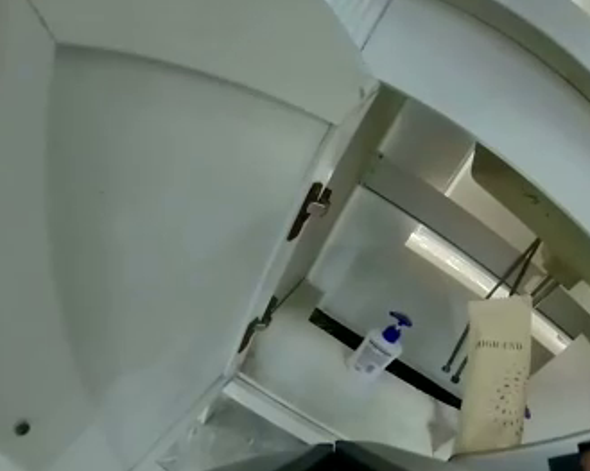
Operator: Compare pixel <544, 280> with pixel <495, 133>: which one is closer to the camera?
A: pixel <544, 280> B: pixel <495, 133>
Robot: B: pixel <495, 133>
Operator: Pixel <257, 240> vs pixel <490, 317>: is the first one farther from the camera?
A: No B: Yes
Robot: B: Yes
Operator: For this image, determine the depth of pixel <237, 294>.
A: 6.0 centimeters B: 3.0 centimeters C: 24.6 centimeters D: 12.2 centimeters
Robot: C: 24.6 centimeters
Operator: Estimate the distance between the camera and pixel <434, 90>.
A: 20.9 centimeters B: 10.4 centimeters C: 42.2 centimeters D: 5.2 centimeters
Robot: A: 20.9 centimeters
Operator: what is distance of pixel <347, 120> to the camera
A: 61.8 centimeters B: 37.1 centimeters C: 22.3 centimeters
Robot: C: 22.3 centimeters
Operator: How far would I have to move to get from pixel <434, 90> to pixel <544, 280> in a straight line?
A: 82.3 centimeters B: 146.6 centimeters C: 46.2 centimeters
Robot: C: 46.2 centimeters
Operator: Straight-line distance, pixel <257, 240> to pixel <490, 317>?
A: 18.6 centimeters B: 28.6 centimeters
Robot: A: 18.6 centimeters
